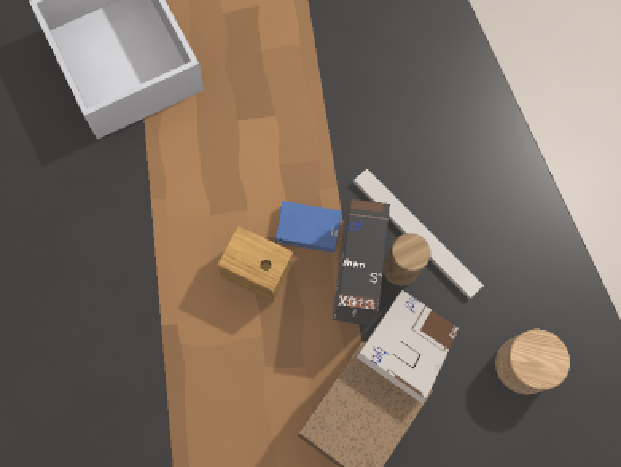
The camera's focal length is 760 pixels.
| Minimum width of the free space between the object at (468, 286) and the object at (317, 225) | 0.04 meters |
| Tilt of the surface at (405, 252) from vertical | 90 degrees |
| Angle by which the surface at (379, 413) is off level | 0 degrees |
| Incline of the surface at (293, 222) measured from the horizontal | 0 degrees |
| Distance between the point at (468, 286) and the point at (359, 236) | 0.14 meters |
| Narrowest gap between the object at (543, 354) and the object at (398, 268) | 0.11 meters |
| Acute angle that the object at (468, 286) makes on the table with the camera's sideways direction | 47 degrees |
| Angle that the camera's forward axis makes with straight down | 17 degrees |
